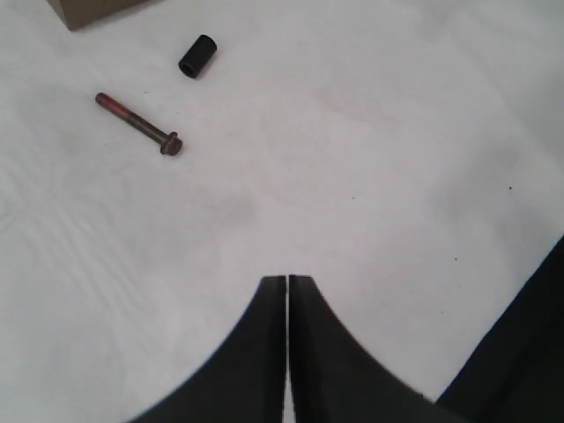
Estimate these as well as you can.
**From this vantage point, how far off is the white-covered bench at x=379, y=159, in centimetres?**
roughly 40.8 centimetres

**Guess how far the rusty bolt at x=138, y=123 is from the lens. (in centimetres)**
roughly 34.5 centimetres

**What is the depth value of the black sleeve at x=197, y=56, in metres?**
roughly 0.370 metres

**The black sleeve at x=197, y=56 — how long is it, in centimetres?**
roughly 3.8 centimetres

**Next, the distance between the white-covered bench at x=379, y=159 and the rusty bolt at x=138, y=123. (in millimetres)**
roughly 215 millimetres

